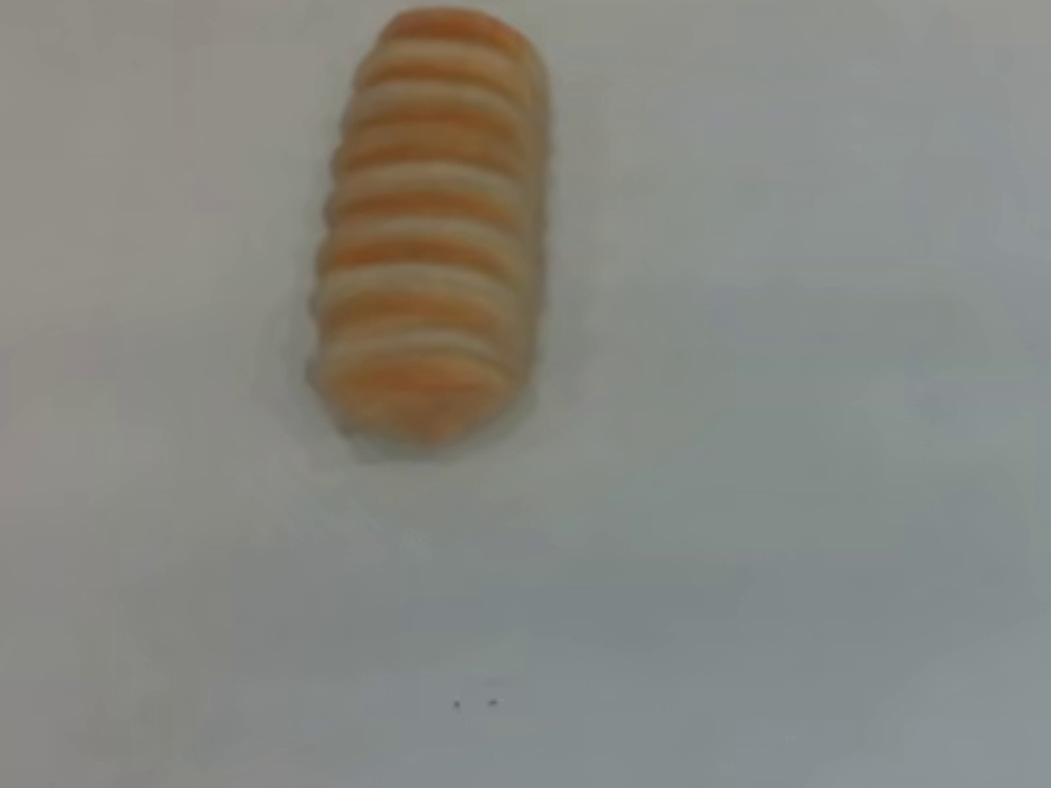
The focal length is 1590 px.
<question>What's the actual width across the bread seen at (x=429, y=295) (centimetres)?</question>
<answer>Roughly 6.3 cm.</answer>
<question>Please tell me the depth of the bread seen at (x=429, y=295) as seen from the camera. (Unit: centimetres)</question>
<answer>Roughly 44.8 cm.</answer>
